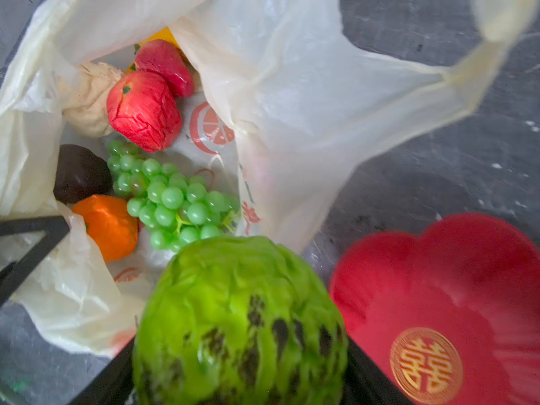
**Question:** From the gripper's perspective, how far above or below its aim is the green knobbly fruit at (238, 316)? I need it in cm.
**Answer:** 3.7 centimeters up.

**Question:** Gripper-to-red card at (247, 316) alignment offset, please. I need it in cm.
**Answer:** This photo doesn't show any red card.

